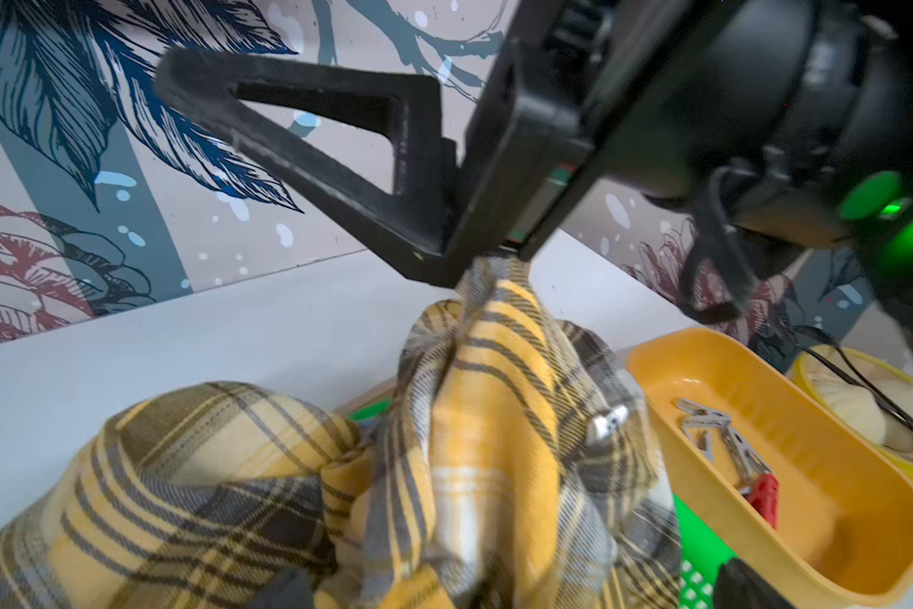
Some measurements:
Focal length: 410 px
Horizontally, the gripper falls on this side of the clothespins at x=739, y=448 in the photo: left
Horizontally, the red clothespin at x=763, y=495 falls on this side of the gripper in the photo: right
